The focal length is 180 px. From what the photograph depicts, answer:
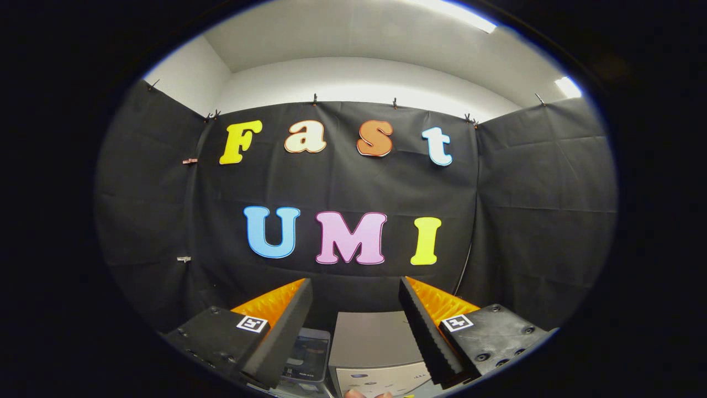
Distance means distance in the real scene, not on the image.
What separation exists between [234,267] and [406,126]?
1.789ft

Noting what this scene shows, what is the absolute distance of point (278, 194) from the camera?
1.146 ft

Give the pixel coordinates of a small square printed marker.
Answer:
(252, 323)

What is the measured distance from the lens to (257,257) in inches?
13.31

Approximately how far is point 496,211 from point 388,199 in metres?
0.235

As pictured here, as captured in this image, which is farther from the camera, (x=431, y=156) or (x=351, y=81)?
(x=351, y=81)

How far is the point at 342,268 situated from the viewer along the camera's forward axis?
33.9cm

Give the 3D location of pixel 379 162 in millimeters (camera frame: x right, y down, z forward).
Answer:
(43, -101, 354)

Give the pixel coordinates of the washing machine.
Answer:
(374, 345)

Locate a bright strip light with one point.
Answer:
[458,14]

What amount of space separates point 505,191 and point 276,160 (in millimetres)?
494

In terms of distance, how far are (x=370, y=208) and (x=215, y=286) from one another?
0.480m

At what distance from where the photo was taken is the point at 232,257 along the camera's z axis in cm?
33.4

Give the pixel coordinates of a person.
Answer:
[353, 393]

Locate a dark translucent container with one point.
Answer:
(309, 356)

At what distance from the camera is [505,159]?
10.87 inches

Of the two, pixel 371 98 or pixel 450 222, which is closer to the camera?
pixel 450 222

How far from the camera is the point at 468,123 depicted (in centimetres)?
34.9

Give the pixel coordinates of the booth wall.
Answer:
[525,221]

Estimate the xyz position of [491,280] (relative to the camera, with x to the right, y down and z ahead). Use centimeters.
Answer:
(28.5, 18.2, 27.6)

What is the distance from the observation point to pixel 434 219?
1.118 feet

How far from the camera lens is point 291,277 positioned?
0.338 metres
